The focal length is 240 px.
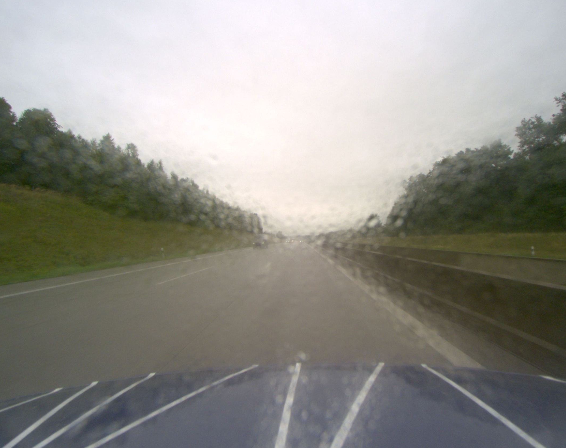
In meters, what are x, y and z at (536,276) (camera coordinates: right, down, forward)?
(6.11, 1.25, 5.37)

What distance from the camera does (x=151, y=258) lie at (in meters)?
25.1

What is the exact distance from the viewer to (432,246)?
4471 centimetres

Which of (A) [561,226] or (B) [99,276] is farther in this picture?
(A) [561,226]

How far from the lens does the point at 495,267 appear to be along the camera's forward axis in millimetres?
6627

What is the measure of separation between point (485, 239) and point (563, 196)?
12.3m

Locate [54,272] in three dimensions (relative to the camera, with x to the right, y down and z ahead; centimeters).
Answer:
(-1166, 256, 1325)

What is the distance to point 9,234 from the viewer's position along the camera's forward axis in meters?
17.8

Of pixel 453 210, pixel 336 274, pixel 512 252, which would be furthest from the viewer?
pixel 453 210

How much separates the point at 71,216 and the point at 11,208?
5261 millimetres

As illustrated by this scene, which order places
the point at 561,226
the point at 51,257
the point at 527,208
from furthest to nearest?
the point at 527,208 > the point at 561,226 > the point at 51,257

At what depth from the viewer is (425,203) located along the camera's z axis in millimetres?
77410

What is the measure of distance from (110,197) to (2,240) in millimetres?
18503

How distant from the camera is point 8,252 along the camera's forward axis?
1584 cm

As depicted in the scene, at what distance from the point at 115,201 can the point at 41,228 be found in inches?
533

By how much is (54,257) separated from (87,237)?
6.54 meters

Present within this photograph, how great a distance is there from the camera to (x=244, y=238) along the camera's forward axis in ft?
258

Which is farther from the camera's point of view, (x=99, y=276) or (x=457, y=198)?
(x=457, y=198)

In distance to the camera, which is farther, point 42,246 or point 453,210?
point 453,210

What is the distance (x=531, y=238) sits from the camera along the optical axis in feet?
91.0

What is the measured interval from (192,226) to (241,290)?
48.6m

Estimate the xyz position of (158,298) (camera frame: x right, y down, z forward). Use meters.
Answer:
(-3.66, 2.23, 7.41)

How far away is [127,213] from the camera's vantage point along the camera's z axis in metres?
35.4
